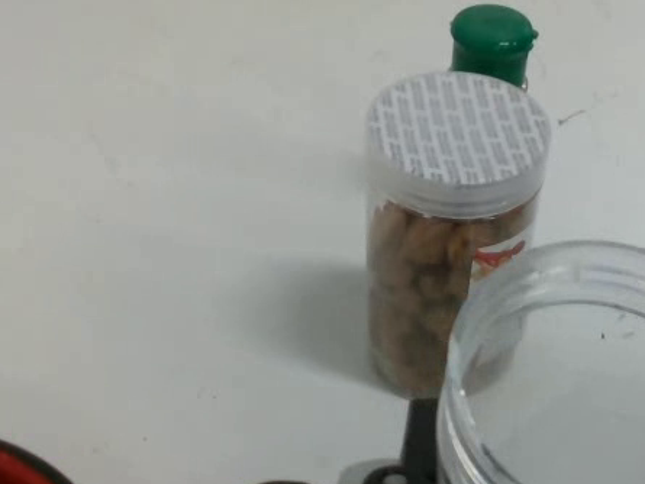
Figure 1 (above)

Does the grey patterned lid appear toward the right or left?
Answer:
Right
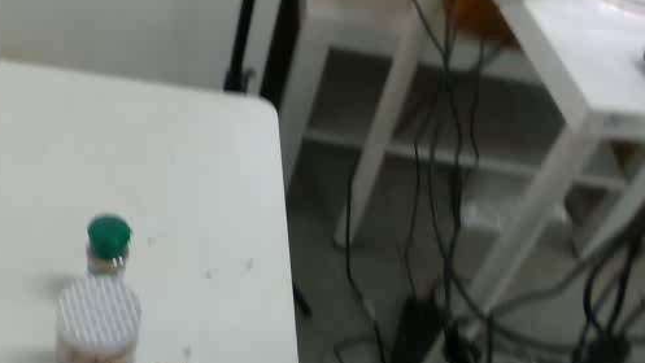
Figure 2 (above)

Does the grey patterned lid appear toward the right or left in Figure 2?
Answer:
Left
